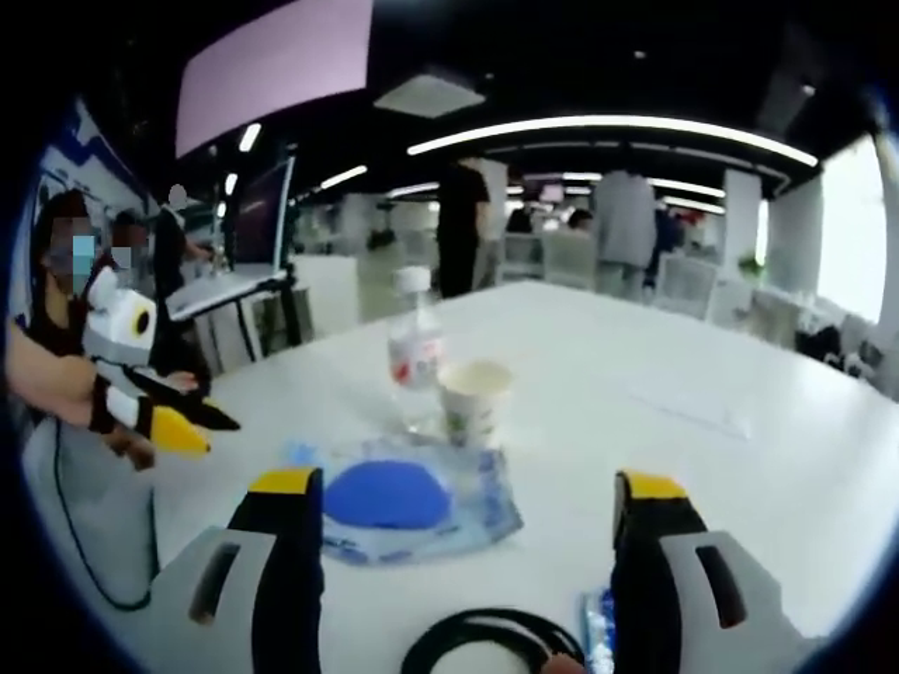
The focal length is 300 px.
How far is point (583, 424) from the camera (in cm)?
32.7
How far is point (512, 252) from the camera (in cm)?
258.8
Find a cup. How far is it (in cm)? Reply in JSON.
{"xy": [475, 386], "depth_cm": 26.6}
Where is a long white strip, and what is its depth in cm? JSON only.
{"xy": [585, 120], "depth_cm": 276.7}
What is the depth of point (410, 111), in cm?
273.5
